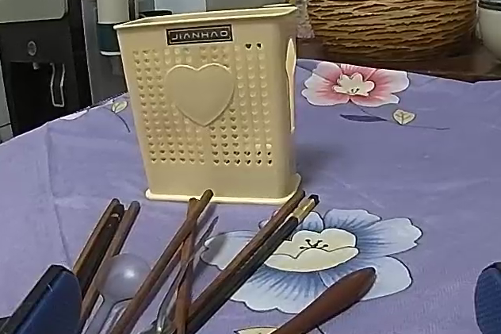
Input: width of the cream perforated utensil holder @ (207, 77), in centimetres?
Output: Approx. 13.4 centimetres.
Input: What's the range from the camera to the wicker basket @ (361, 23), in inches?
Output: Approx. 36.5 inches.
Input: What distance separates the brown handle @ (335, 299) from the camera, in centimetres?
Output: Approx. 26.0 centimetres.
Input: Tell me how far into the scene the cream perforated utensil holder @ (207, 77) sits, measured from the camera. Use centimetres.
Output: Approx. 37.3 centimetres.
